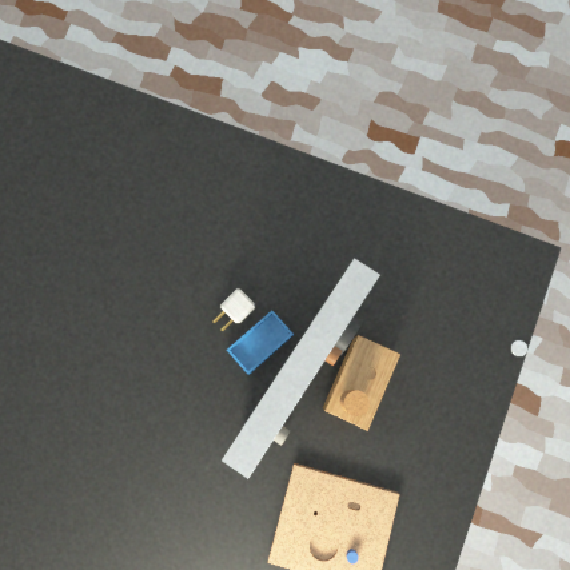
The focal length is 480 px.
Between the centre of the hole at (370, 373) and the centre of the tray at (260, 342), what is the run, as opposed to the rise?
roughly 12 cm
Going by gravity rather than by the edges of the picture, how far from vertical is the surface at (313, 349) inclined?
roughly 90 degrees
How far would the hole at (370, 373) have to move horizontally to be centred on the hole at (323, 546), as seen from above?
roughly 18 cm
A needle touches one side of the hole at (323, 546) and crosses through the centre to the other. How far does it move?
roughly 3 cm
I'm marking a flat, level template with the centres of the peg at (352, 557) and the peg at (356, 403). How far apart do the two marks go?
roughly 16 cm
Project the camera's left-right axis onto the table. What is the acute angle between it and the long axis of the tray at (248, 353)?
roughly 41 degrees
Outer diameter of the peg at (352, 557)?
roughly 1 cm
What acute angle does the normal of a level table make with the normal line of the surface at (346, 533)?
roughly 0 degrees
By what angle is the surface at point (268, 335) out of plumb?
roughly 90 degrees
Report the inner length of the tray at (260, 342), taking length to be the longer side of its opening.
roughly 6 cm
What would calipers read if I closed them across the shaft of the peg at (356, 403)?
roughly 2 cm
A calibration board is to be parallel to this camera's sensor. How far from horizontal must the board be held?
roughly 12 degrees
